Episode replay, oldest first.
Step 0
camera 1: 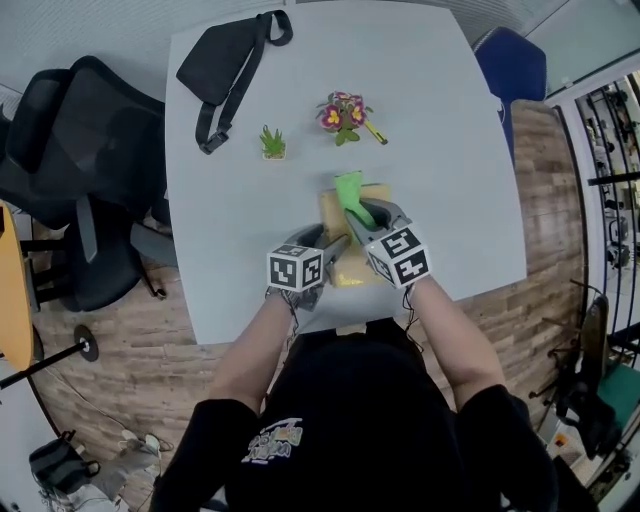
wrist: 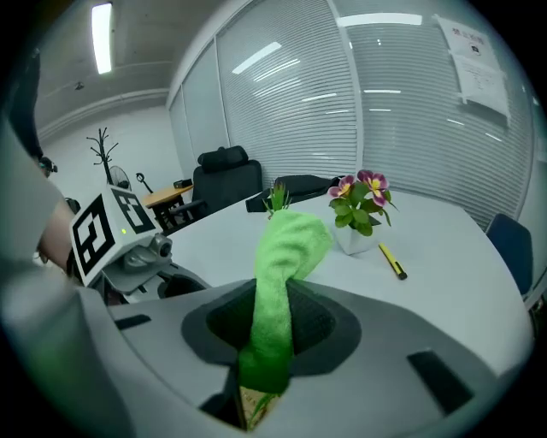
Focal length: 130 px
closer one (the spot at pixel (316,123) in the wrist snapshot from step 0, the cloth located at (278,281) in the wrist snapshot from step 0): the cloth located at (278,281) in the wrist snapshot from step 0
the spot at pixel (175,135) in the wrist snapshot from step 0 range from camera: 201.1 cm
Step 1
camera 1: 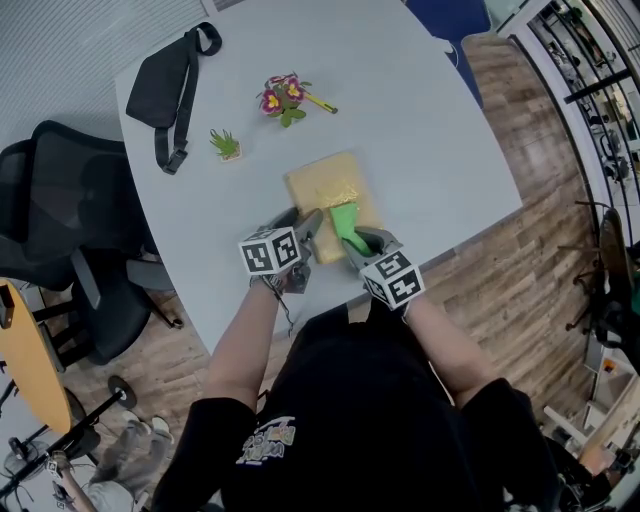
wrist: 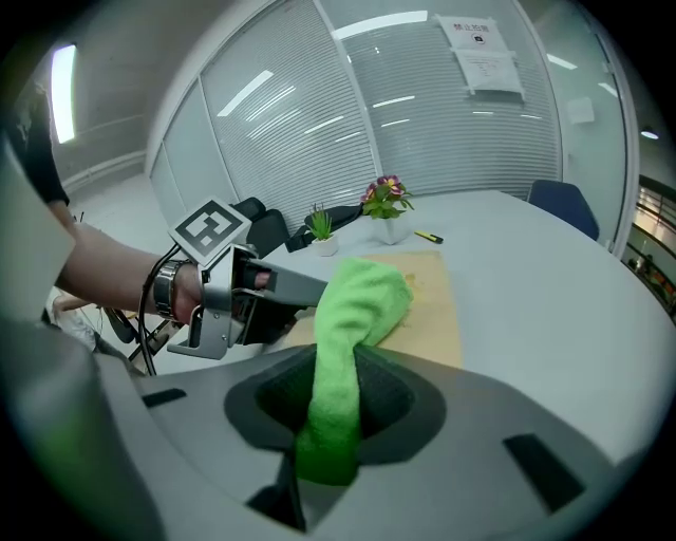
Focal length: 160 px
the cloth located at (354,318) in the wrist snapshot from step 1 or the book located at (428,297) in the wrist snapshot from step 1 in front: the cloth
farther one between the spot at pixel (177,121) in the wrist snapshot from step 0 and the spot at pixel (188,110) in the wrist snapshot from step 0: the spot at pixel (177,121) in the wrist snapshot from step 0
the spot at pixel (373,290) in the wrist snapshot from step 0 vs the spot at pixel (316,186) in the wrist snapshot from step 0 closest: the spot at pixel (373,290) in the wrist snapshot from step 0
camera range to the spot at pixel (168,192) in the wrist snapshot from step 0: 127.5 cm
